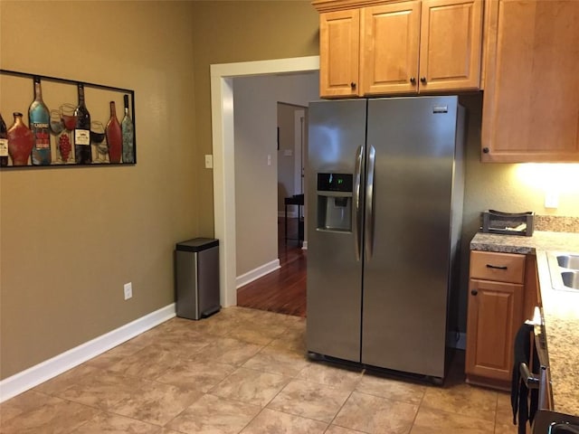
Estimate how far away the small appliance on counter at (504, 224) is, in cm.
302.3
